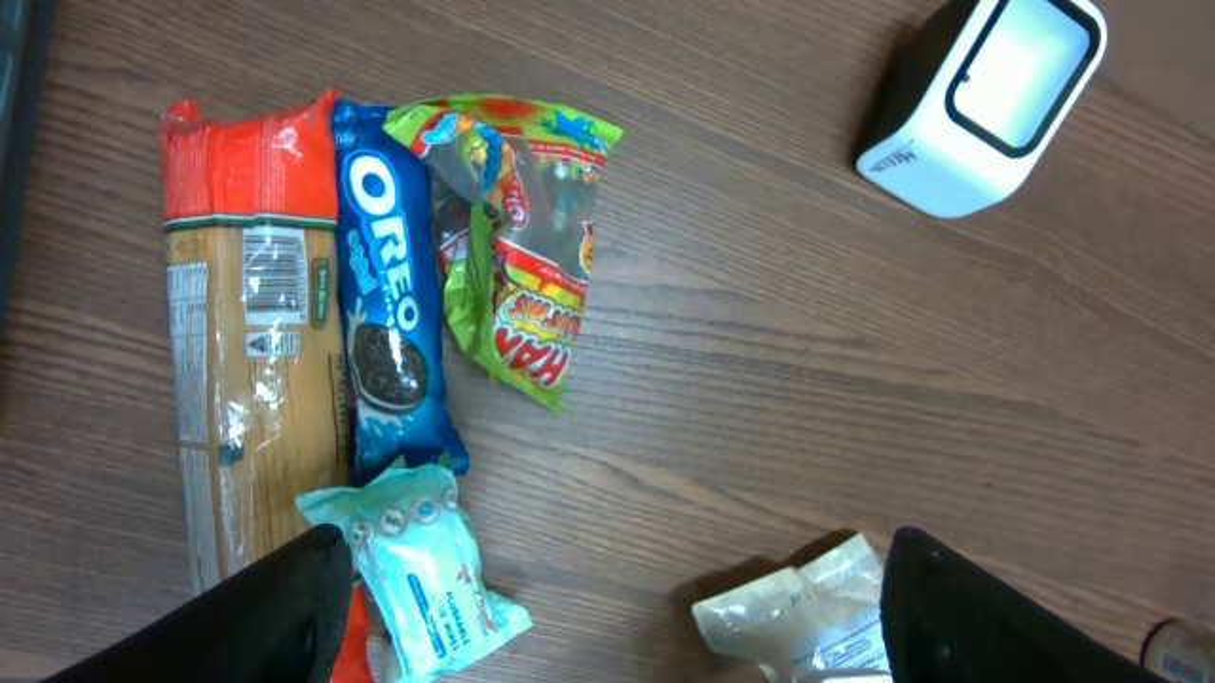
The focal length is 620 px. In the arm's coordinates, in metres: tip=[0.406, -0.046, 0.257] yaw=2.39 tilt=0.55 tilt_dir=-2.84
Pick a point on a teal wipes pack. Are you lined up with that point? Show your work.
Teal wipes pack: pixel (418, 560)
Going straight down, the gripper lands at: (472, 407)
Gap right in the image ≈ -0.028 m
Gap up in the image ≈ -0.068 m
Image right, in the arm's axes = (cos(yaw), sin(yaw)) = (cos(2.39), sin(2.39)) = (-0.731, 0.683)
Image up, in the arm's axes = (-sin(yaw), cos(yaw)) = (-0.683, -0.731)
Move = gap right · image right + gap up · image up = -0.028 · (-0.731, 0.683) + (-0.068) · (-0.683, -0.731) = (0.067, 0.031) m
Goal = tip + move = (0.406, -0.046) + (0.067, 0.031) = (0.473, -0.015) m
Length of the move = √(0.067² + 0.031²) = 0.074 m
Lined up (within 0.02 m)? 0.074 ≥ 0.02, so no
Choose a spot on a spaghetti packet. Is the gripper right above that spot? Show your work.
Spaghetti packet: pixel (240, 361)
Going straight down, the gripper lands at: (472, 407)
Gap right in the image ≈ -0.105 m
Gap up in the image ≈ 0.027 m
Image right, in the arm's axes = (cos(yaw), sin(yaw)) = (cos(2.39), sin(2.39)) = (-0.731, 0.683)
Image up, in the arm's axes = (-sin(yaw), cos(yaw)) = (-0.683, -0.731)
Move = gap right · image right + gap up · image up = -0.105 · (-0.731, 0.683) + 0.027 · (-0.683, -0.731) = (0.058, -0.091) m
Goal = tip + move = (0.406, -0.046) + (0.058, -0.091) = (0.464, -0.137) m
Length of the move = √(0.058² + (-0.091)²) = 0.108 m
Lined up (within 0.02 m)? 0.108 ≥ 0.02, so no
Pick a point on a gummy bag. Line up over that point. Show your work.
Gummy bag: pixel (523, 228)
Going straight down, the gripper lands at: (472, 407)
Gap right in the image ≈ 0.016 m
Gap up in the image ≈ 0.088 m
Image right, in the arm's axes = (cos(yaw), sin(yaw)) = (cos(2.39), sin(2.39)) = (-0.731, 0.683)
Image up, in the arm's axes = (-sin(yaw), cos(yaw)) = (-0.683, -0.731)
Move = gap right · image right + gap up · image up = 0.016 · (-0.731, 0.683) + 0.088 · (-0.683, -0.731) = (-0.072, -0.053) m
Goal = tip + move = (0.406, -0.046) + (-0.072, -0.053) = (0.334, -0.099) m
Length of the move = √((-0.072)² + (-0.053)²) = 0.089 m
Lined up already (within 0.02 m)? 0.089 ≥ 0.02, so no
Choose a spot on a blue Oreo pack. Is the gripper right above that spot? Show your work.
Blue Oreo pack: pixel (390, 304)
Going straight down, the gripper lands at: (472, 407)
Gap right in the image ≈ -0.043 m
Gap up in the image ≈ 0.055 m
Image right, in the arm's axes = (cos(yaw), sin(yaw)) = (cos(2.39), sin(2.39)) = (-0.731, 0.683)
Image up, in the arm's axes = (-sin(yaw), cos(yaw)) = (-0.683, -0.731)
Move = gap right · image right + gap up · image up = -0.043 · (-0.731, 0.683) + 0.055 · (-0.683, -0.731) = (-0.006, -0.070) m
Goal = tip + move = (0.406, -0.046) + (-0.006, -0.070) = (0.400, -0.116) m
Length of the move = √((-0.006)² + (-0.070)²) = 0.070 m
Lined up (within 0.02 m)? 0.070 ≥ 0.02, so no
